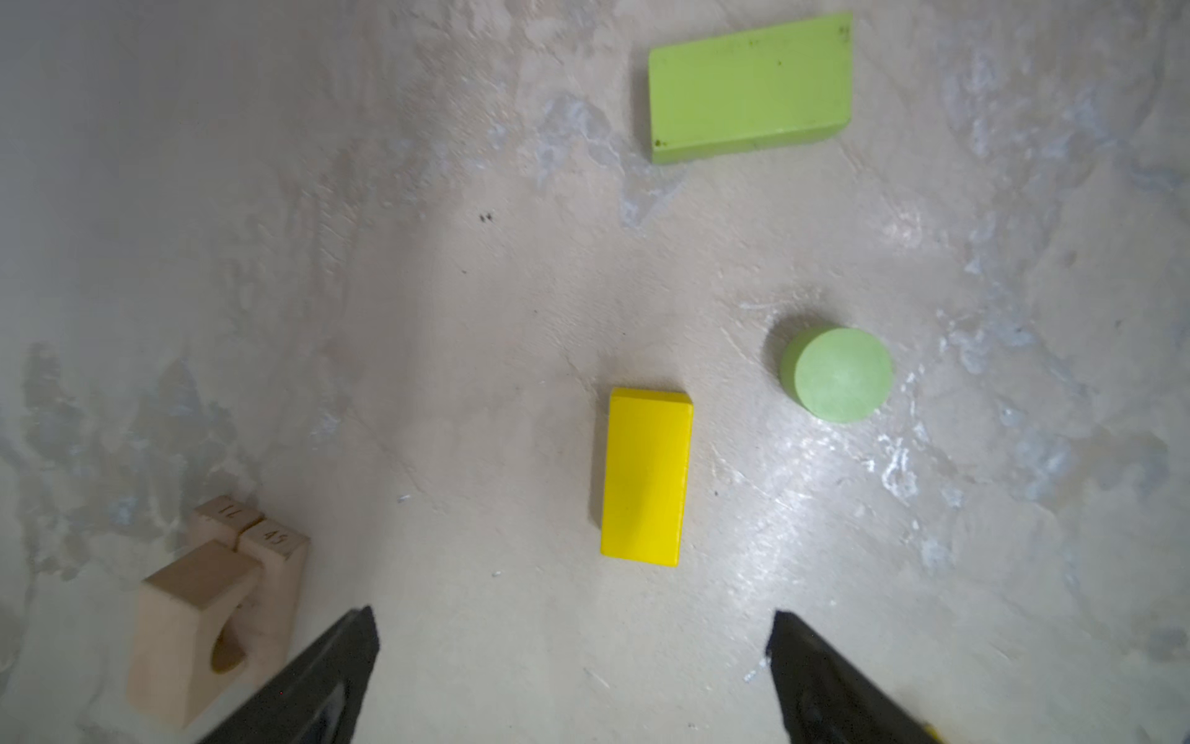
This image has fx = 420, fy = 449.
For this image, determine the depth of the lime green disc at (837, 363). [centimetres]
Its depth is about 13.8 centimetres.
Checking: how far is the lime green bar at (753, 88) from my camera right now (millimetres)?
About 130 millimetres.
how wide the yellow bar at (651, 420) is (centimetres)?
I'd say 3.0 centimetres.
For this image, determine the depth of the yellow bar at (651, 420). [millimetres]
The depth is 151 millimetres.
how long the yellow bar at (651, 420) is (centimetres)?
Around 6.2 centimetres, longest side.
